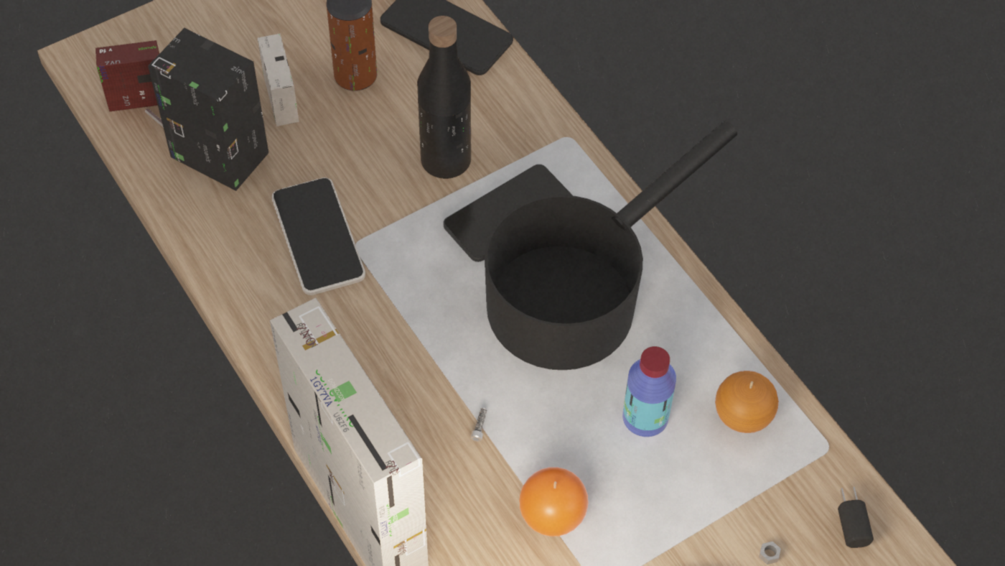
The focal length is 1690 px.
* **the can at pixel (352,43) distance from lens:** 1.98m
* **direct distance the surface at (166,138)–the can at pixel (352,43):** 0.24m
* **the nut at pixel (771,547) z-depth:** 1.73m
